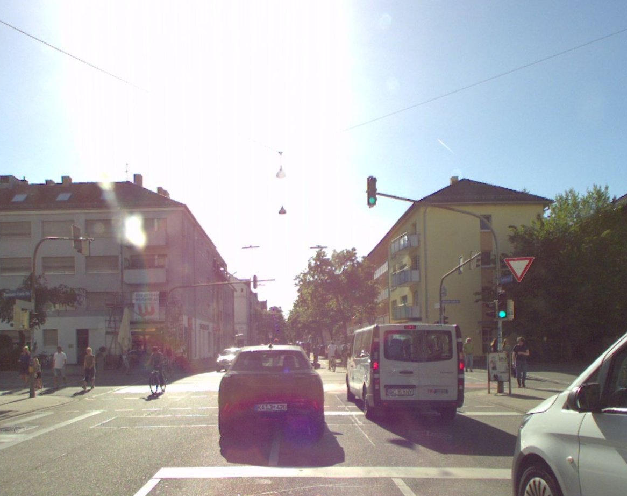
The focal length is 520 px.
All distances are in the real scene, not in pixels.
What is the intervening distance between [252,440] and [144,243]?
33542 mm

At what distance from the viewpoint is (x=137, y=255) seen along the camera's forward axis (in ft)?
133

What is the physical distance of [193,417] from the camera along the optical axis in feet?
35.5

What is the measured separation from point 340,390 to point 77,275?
29.9m

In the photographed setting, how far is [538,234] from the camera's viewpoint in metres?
34.4

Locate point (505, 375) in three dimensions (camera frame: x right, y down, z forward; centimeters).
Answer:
(576, 385, 1590)

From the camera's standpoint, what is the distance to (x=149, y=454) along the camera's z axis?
685cm

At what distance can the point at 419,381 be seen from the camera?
393 inches

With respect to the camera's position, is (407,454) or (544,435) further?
(407,454)

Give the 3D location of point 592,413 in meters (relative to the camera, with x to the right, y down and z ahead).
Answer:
(1.73, 1.02, 3.26)

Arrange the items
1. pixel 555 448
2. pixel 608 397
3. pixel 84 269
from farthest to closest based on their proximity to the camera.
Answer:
pixel 84 269
pixel 555 448
pixel 608 397

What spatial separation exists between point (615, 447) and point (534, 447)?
92 centimetres

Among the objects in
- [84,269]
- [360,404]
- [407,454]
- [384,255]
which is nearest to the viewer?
[407,454]

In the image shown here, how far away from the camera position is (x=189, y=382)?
20.5 metres

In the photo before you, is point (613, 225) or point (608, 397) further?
point (613, 225)

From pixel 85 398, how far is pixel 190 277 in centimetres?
2778

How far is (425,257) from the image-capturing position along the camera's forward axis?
41426mm

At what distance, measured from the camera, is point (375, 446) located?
7480 mm

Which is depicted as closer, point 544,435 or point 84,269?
point 544,435

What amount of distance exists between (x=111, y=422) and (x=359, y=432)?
5.23 m

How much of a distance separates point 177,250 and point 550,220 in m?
26.3

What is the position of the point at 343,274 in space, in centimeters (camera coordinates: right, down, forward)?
(271, 268, 5113)

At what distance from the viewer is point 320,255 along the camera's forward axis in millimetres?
50382
